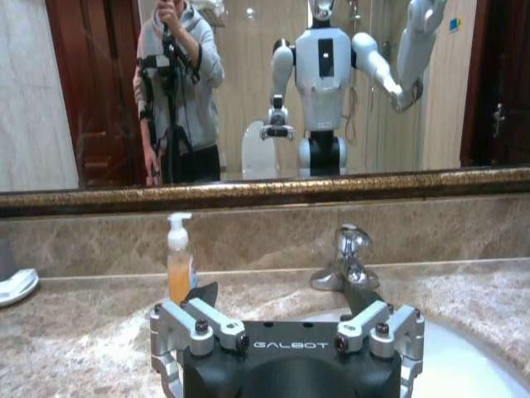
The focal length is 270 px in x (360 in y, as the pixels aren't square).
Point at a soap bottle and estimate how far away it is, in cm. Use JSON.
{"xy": [179, 261], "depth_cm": 48.9}
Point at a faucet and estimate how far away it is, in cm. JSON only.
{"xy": [348, 261], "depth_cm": 49.8}
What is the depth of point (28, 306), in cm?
52.9
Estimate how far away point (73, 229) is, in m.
0.588
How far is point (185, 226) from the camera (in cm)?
58.6
